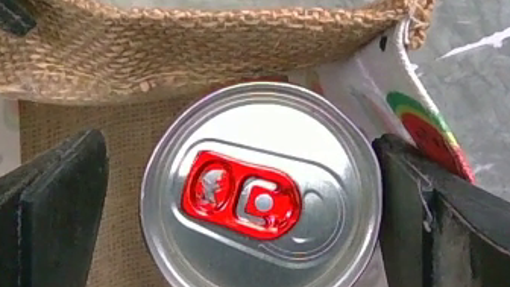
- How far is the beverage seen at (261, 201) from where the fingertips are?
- It's 2.7 cm.
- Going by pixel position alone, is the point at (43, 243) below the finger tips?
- Yes.
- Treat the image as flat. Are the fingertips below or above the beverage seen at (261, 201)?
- The fingertips appear above the beverage seen at (261, 201) in the image.
